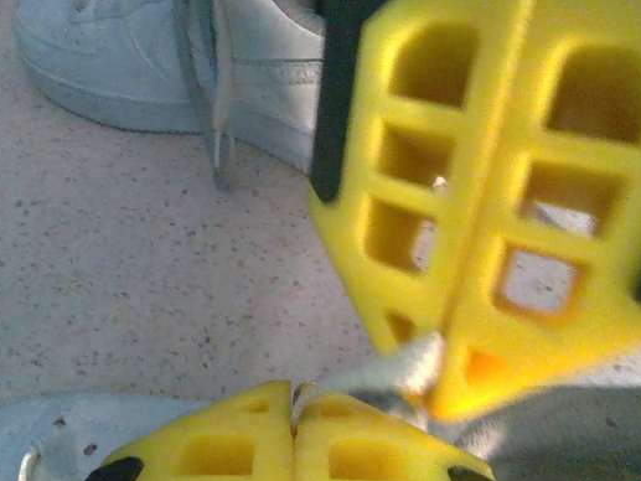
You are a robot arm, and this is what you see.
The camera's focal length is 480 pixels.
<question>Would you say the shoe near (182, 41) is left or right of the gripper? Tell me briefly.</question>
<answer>The side of the gripper that the shoe near (182, 41) is on is the left.</answer>
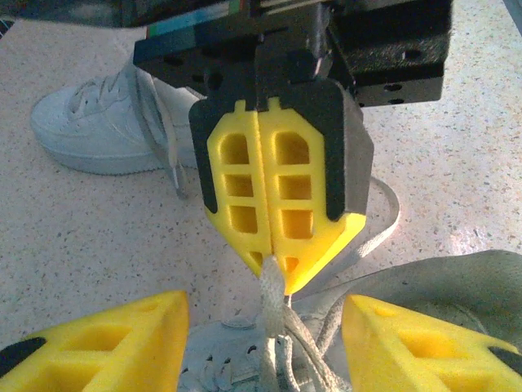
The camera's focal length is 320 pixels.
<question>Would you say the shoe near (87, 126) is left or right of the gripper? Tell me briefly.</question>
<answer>The side of the gripper that the shoe near (87, 126) is on is the left.</answer>
